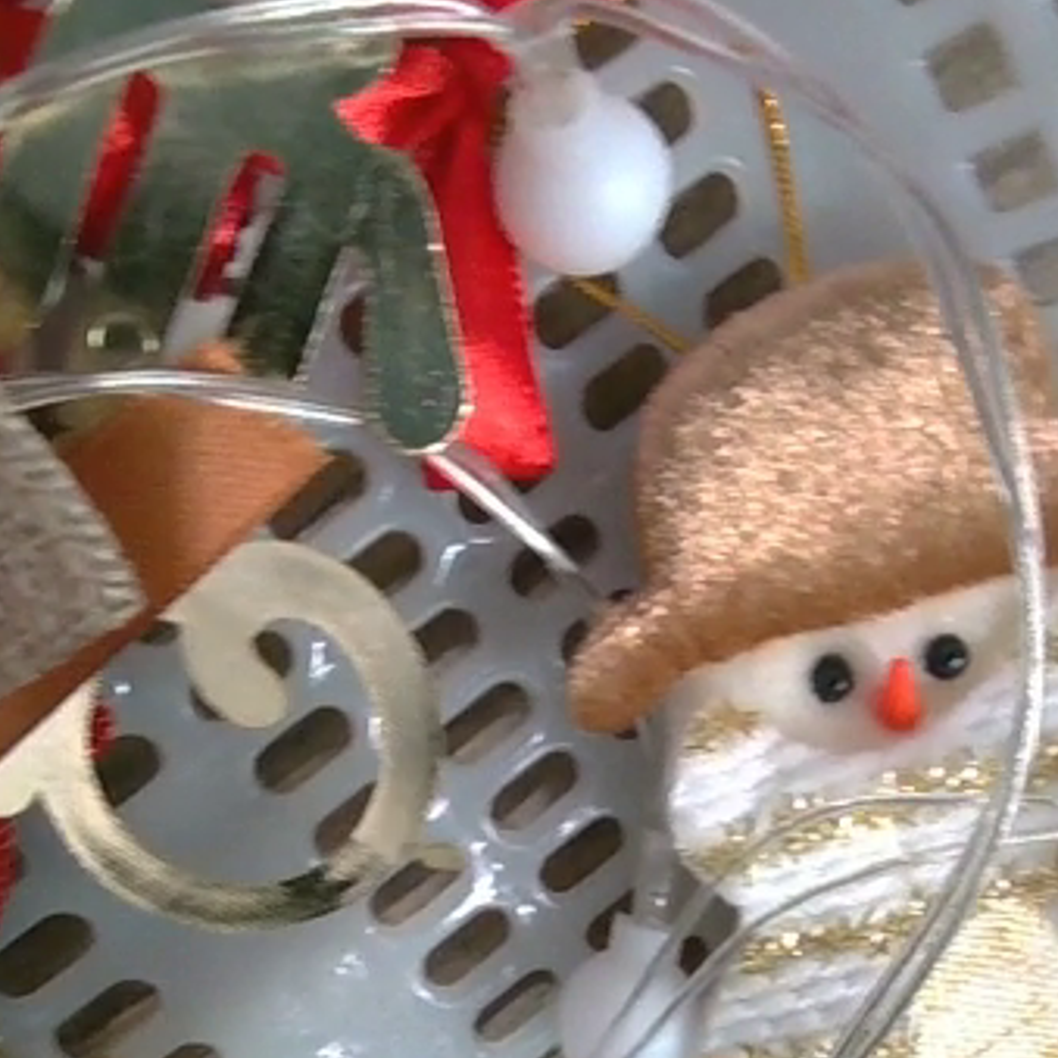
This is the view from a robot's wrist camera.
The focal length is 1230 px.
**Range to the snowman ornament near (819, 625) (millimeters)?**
121 millimeters.

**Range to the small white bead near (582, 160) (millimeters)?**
104 millimeters.

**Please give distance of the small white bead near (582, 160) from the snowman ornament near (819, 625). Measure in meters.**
0.048 meters.

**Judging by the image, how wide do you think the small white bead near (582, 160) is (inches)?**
0.6 inches.

